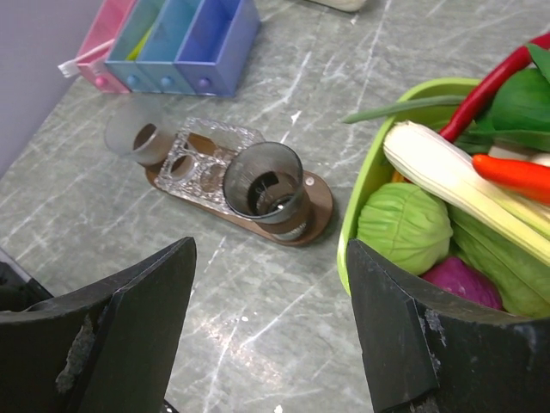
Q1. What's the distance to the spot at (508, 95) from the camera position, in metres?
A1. ~0.297 m

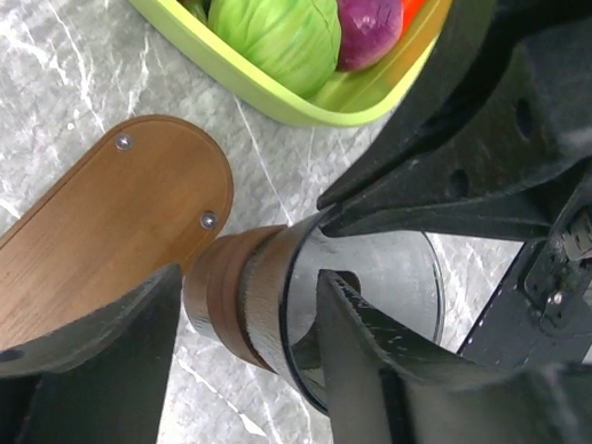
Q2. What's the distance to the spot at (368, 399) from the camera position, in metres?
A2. ~0.070 m

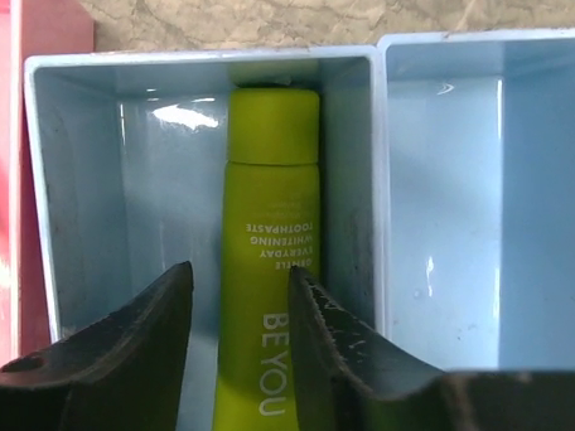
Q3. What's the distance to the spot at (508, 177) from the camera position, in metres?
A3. ~0.188 m

